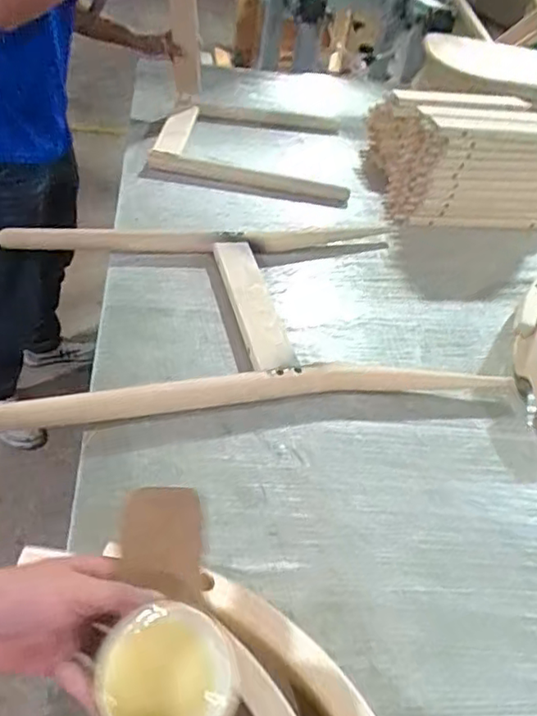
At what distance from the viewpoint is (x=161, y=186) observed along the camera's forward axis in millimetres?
1175

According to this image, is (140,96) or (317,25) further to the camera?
(317,25)

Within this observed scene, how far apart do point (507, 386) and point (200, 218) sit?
633mm

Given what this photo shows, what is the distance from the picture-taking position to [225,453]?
0.709 metres

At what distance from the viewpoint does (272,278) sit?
1.008 meters

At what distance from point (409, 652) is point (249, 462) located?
0.256m

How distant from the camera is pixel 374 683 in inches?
21.07

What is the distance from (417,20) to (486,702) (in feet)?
7.576

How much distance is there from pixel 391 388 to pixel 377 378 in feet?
0.074

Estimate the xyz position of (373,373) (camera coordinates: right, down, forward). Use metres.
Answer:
(0.141, 0.021, 0.817)

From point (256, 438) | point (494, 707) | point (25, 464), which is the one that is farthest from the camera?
point (25, 464)

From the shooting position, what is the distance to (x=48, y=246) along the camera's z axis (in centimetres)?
95.3

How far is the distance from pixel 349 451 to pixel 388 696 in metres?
0.274

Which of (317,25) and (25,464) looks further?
(317,25)

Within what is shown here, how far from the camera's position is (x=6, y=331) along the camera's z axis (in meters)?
1.735

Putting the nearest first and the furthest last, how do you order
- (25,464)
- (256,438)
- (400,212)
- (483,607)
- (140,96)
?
(483,607) < (256,438) < (400,212) < (25,464) < (140,96)

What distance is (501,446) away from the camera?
30.82 inches

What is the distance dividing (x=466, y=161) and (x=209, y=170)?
1.688 feet

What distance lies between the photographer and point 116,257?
0.982 m

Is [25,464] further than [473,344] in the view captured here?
Yes

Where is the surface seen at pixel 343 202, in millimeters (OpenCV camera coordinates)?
(155, -321, 1247)

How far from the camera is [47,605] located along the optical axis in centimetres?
36.9

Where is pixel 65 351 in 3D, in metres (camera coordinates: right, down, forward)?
(-0.645, -0.021, 1.885)
